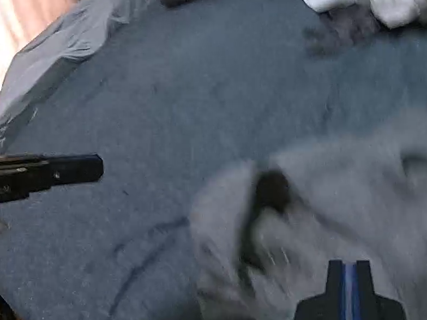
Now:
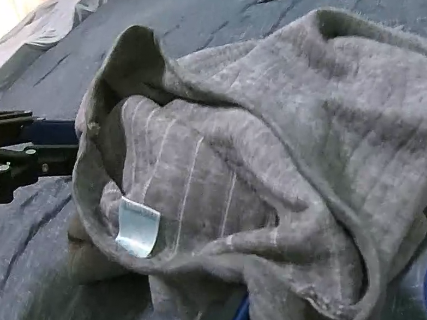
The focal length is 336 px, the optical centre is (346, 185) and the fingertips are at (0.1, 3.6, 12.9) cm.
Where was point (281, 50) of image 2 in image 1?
[376, 181]
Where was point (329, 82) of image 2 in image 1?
[408, 207]
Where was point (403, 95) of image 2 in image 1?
out of view
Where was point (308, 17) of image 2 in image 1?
[395, 155]
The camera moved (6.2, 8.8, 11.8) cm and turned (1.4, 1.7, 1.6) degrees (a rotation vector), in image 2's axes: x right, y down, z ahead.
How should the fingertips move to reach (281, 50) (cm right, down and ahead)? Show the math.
Match in image 1: (376, 181)
Lens distortion: large, but it has little effect on this depth
With the camera's turn undone = (376, 181) rotated by (-1.4, -1.7, -1.6) degrees = (366, 189)
Shift in y = 189 − 50 = 139 px
Pixels from centre = 189 − 185 = 4 px
Depth = (focal length × move down − pixels from centre × move ahead) / shift = (336 × 8.8 − 4 × 11.8) / 139 = (2956.8 − 47.2) / 139 = 2909.6 / 139 = 20.9 cm
Right of the camera ≈ -4.4 cm
Down from the camera ≈ -9.0 cm
Offset = (right, down, depth) − fingertips = (-4.4, -9.0, 20.9) − (0.1, 3.6, 12.9) = (-4.5, -12.6, 8.0) cm
Would the fingertips close on that exact spot? no
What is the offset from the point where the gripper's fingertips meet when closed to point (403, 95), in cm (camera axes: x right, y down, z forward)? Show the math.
Match in image 1: out of view, so can't triangulate
Depth by eye ≈ 17.3 cm
Right of the camera ≈ 3.0 cm
Down from the camera ≈ -4.8 cm
Offset = (right, down, depth) − fingertips = (3.0, -4.8, 17.3) − (0.1, 3.6, 12.9) = (2.9, -8.4, 4.4) cm
Would the fingertips close on that exact spot? no
